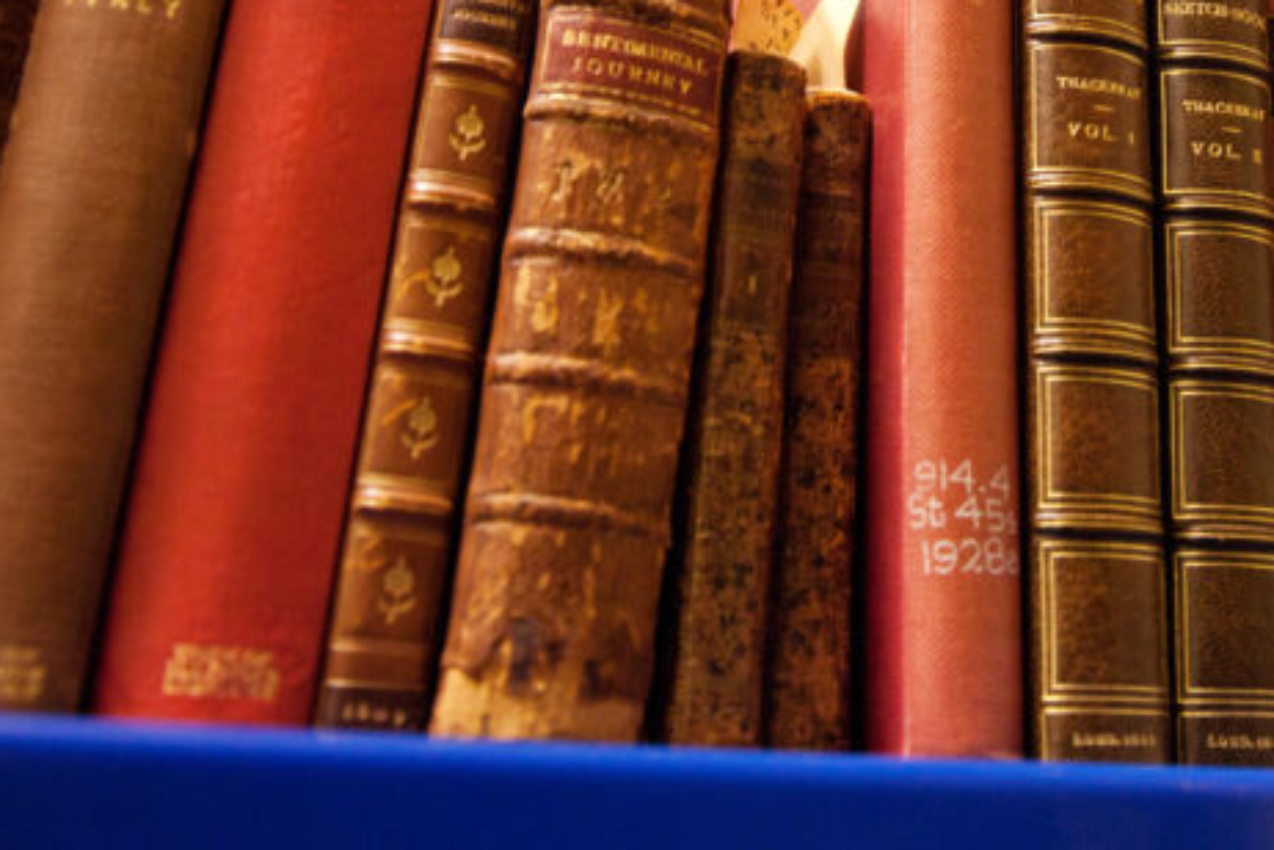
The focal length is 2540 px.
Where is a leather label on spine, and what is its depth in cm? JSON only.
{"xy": [630, 62], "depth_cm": 48.1}
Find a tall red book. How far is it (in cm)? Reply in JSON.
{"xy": [936, 142], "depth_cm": 50.3}
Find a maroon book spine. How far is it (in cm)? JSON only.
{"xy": [285, 241], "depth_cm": 46.0}
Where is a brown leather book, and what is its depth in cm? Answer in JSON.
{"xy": [1090, 263], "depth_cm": 50.3}
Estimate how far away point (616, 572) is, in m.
0.45
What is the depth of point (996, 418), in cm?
49.0
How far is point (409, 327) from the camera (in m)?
0.47
